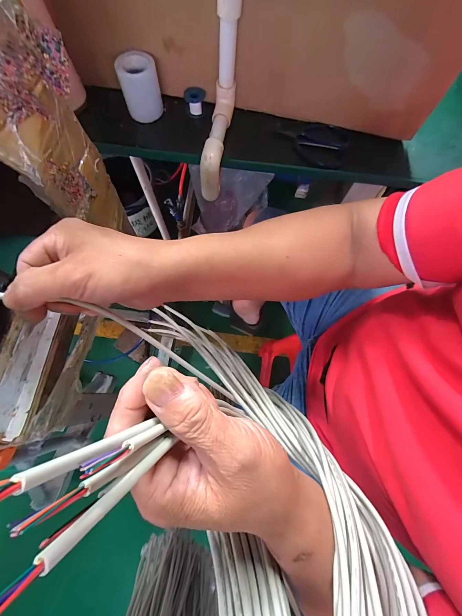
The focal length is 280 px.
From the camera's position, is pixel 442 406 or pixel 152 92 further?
pixel 152 92

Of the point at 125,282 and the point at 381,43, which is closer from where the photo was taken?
the point at 125,282

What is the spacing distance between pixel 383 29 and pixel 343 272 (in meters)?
0.253

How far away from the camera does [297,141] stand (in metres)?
0.397

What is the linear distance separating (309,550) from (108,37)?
0.566 m

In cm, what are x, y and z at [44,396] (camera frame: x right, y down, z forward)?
(-18.9, 9.0, 27.9)

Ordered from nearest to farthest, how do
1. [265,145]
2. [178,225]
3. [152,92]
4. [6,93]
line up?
1. [6,93]
2. [152,92]
3. [265,145]
4. [178,225]

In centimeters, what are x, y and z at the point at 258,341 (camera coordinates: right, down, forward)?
(10.3, 12.8, 105.4)

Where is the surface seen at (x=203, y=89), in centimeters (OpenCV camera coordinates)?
(-3.9, -31.3, 39.5)

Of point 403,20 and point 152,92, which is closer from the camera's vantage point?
point 403,20

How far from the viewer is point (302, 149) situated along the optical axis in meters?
0.396

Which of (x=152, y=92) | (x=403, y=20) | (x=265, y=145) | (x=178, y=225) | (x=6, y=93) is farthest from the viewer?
(x=178, y=225)

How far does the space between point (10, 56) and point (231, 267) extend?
0.695 feet

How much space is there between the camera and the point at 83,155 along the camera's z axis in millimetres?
282

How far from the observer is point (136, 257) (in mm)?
207

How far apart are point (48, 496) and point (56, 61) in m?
0.913

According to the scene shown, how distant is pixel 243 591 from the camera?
0.179 m

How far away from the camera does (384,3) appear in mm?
261

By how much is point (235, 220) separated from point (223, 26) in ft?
2.329

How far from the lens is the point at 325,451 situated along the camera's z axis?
0.897ft

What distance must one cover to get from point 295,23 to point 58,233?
32.7cm

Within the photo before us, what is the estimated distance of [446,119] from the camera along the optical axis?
423mm

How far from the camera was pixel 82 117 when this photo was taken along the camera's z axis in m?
0.391
